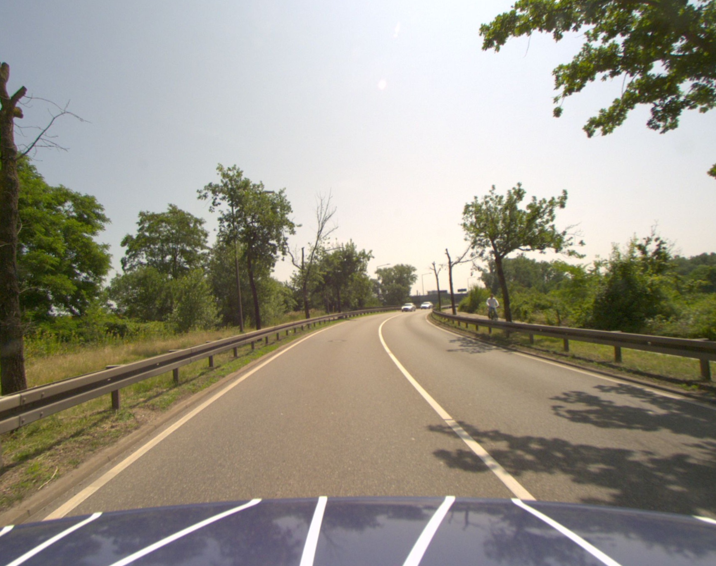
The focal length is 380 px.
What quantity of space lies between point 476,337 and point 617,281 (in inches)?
206

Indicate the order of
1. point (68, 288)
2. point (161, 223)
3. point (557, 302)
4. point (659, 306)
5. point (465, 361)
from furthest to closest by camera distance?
1. point (161, 223)
2. point (557, 302)
3. point (68, 288)
4. point (659, 306)
5. point (465, 361)

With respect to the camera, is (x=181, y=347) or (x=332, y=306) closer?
(x=181, y=347)

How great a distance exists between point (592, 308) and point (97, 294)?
2388cm

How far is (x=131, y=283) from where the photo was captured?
91.6ft

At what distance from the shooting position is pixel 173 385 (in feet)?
23.1

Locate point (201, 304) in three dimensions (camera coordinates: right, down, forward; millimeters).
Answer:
(-10906, 1490, 25079)

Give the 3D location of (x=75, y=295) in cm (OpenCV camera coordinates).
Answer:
(-1620, 71, 2004)

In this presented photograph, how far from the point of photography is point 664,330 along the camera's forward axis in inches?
493

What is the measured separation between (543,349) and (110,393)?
37.8ft

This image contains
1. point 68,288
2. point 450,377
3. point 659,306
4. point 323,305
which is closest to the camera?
point 450,377

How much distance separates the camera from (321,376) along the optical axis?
8803 mm

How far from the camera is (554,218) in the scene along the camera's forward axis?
56.4ft

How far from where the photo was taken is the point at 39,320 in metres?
17.2

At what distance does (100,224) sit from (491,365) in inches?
951

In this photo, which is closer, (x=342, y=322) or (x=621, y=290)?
(x=621, y=290)

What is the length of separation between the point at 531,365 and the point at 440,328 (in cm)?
1323

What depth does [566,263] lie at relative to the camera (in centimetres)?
2154

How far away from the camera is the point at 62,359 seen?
9238 mm

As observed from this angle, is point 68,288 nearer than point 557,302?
Yes

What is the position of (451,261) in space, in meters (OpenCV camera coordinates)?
(6.54, -1.51, 27.96)

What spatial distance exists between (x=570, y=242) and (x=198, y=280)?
21.4m

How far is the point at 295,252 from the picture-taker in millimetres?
28009
